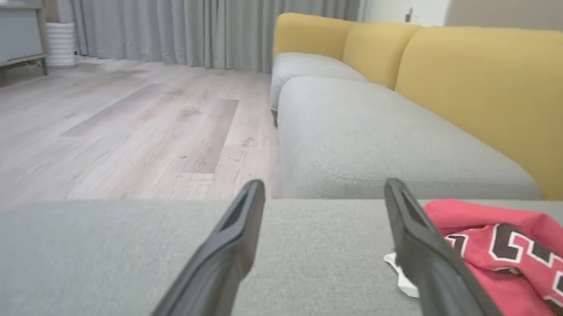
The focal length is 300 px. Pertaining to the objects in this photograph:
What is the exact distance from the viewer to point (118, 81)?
2.52 m

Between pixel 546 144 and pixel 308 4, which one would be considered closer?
pixel 546 144

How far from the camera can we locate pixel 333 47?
263.1cm

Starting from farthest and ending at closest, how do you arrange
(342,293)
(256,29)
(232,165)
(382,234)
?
(256,29)
(232,165)
(382,234)
(342,293)

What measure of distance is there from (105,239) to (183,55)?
3.48 metres

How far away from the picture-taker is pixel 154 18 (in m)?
3.33

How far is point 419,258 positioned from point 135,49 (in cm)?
388.7

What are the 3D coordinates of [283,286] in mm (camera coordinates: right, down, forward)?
(2, 110, 257)

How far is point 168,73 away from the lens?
3001 millimetres

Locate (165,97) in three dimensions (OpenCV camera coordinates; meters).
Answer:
(-0.794, -0.420, 2.211)

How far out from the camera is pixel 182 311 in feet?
0.20

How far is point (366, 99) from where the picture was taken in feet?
3.42

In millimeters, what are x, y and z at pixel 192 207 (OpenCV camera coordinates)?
(-109, 61, 390)

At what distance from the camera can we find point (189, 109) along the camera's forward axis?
199.1 cm

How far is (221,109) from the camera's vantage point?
2053mm

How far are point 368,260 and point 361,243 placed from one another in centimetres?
2.8

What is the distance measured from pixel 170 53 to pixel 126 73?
779 mm

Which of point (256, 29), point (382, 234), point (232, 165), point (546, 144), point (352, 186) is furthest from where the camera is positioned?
point (256, 29)

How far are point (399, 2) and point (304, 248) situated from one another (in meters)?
2.53

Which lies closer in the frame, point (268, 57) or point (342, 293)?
point (342, 293)

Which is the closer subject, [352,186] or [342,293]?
[342,293]

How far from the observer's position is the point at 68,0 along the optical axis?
124.48 inches

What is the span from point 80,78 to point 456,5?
267.2 centimetres
